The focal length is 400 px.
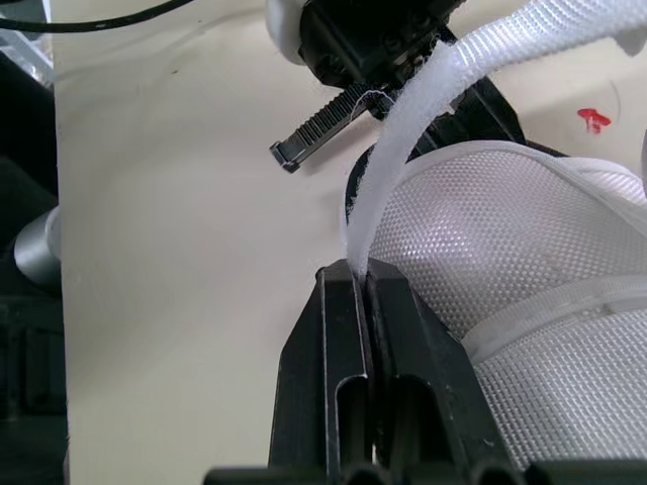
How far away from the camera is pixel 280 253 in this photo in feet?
0.531

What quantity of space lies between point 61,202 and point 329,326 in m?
0.188

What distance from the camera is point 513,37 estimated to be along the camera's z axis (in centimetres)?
6.5

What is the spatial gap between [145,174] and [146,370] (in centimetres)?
9.5

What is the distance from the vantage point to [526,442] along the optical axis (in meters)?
0.070

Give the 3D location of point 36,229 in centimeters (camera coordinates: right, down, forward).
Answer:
(-25.0, -1.5, 33.9)

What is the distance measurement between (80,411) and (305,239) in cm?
11.2

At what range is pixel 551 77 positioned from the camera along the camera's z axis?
0.170 metres

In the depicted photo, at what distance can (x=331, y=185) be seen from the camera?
0.168 metres

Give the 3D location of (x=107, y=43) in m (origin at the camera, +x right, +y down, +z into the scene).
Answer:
(-0.132, -0.125, 0.238)

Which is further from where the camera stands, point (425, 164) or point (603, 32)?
point (425, 164)

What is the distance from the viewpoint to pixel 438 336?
73 millimetres

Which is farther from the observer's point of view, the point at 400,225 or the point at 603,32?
the point at 400,225

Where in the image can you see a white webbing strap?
(424,92)

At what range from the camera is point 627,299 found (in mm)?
80

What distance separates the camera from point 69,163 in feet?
0.676

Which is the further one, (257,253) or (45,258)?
(45,258)

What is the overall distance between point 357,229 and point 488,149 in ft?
0.164
